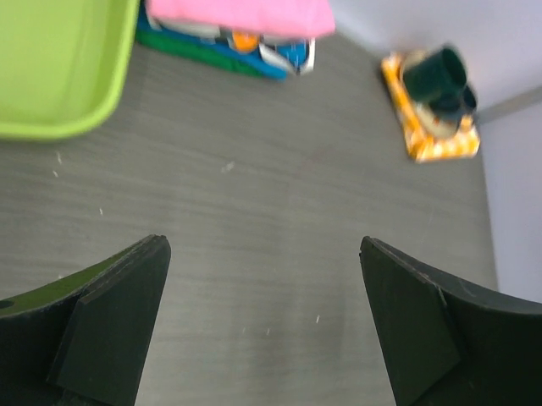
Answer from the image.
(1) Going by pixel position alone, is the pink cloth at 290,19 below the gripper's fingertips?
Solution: No.
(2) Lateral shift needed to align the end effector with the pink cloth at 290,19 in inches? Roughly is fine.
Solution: 1 in right.
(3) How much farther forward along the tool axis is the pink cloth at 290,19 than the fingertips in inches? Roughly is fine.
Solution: 14 in.
